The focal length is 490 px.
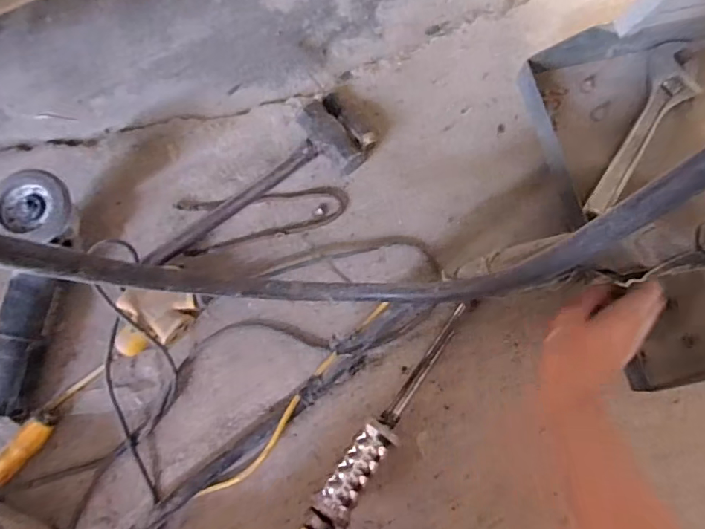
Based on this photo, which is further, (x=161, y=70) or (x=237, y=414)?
(x=161, y=70)

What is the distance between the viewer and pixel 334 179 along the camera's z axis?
2.219 feet

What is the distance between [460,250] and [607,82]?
282 mm

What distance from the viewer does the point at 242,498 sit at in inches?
22.80

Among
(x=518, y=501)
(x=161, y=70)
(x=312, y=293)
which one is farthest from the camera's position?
(x=161, y=70)

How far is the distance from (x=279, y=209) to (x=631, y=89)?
481mm

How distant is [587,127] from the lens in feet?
1.899

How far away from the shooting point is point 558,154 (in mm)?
541

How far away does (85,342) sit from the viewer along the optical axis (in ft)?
2.130

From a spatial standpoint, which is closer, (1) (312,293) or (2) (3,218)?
(1) (312,293)

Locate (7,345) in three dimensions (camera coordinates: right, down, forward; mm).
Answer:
(-399, 93, 594)

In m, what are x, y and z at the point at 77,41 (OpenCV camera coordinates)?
(-0.414, -0.338, 0.754)

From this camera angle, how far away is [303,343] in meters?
0.632

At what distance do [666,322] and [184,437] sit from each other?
0.581 meters

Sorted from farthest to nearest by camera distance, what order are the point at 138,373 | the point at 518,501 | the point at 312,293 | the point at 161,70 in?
the point at 161,70, the point at 138,373, the point at 518,501, the point at 312,293

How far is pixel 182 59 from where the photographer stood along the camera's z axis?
0.739 m

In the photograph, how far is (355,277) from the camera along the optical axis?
644 millimetres

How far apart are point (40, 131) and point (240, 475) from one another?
56.8 centimetres

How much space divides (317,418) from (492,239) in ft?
1.059

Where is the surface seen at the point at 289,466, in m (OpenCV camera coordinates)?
(-0.072, 0.238, 0.586)

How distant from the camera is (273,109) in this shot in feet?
2.318

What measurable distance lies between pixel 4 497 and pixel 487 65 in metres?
0.839

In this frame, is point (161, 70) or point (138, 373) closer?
point (138, 373)
